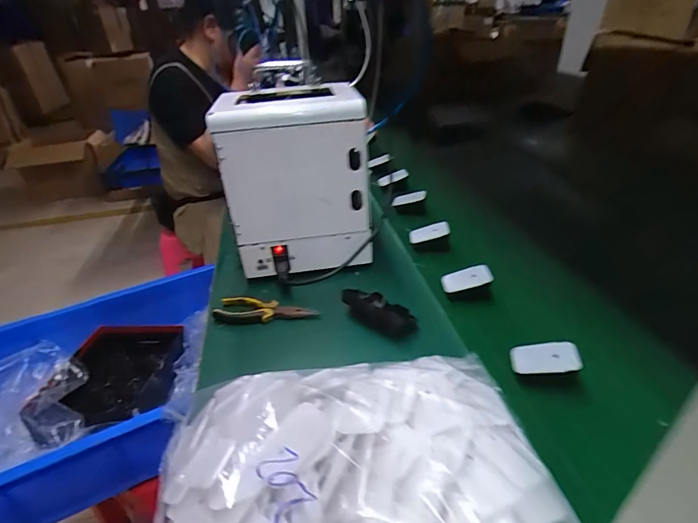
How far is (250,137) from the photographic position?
565mm

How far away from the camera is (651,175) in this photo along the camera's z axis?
1563 millimetres

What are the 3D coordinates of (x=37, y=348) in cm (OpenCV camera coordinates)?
(-56.7, 15.9, 73.5)

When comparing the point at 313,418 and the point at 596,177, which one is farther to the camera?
the point at 596,177

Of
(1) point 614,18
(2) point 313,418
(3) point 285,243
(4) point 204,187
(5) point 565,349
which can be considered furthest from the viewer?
(1) point 614,18

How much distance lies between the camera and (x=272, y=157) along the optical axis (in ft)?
1.934

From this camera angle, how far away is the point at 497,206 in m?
1.837

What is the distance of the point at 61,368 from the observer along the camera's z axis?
2.491 ft

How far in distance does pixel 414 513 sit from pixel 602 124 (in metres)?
1.715

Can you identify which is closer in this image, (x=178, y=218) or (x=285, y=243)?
(x=285, y=243)

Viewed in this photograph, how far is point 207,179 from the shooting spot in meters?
1.234

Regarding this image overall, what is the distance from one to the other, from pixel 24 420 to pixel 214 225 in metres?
0.715

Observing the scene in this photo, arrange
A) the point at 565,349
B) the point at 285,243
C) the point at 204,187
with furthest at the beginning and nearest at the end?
the point at 204,187 → the point at 285,243 → the point at 565,349

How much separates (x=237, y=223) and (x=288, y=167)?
4.65 inches

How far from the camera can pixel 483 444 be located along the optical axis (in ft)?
1.100

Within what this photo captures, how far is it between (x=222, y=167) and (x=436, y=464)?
47.1 centimetres

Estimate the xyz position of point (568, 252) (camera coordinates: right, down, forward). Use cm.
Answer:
(99.7, -4.2, 183.3)

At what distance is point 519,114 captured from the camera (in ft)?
4.910

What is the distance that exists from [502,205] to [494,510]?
1.687m

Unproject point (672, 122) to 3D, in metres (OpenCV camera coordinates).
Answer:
(1.149, -0.496, 1.435)

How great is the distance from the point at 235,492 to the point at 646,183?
1.845m

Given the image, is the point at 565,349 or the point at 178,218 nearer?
the point at 565,349

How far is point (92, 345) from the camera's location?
2.800 feet
